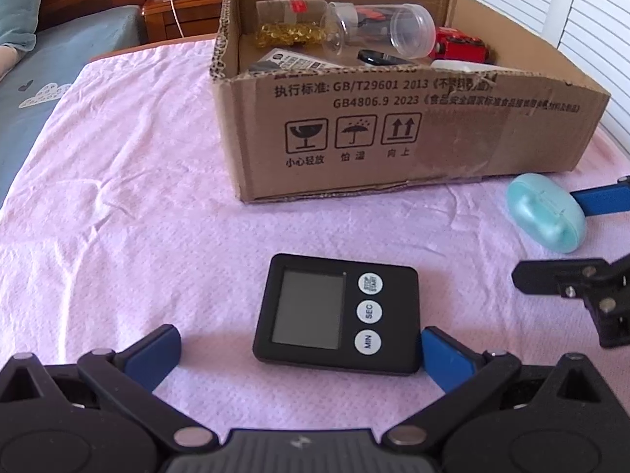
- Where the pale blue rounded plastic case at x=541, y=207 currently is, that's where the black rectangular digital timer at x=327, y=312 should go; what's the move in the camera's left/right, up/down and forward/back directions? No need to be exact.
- right 13cm, up 5cm, forward 3cm
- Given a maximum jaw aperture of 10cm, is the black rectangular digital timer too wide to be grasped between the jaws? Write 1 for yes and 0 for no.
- 0
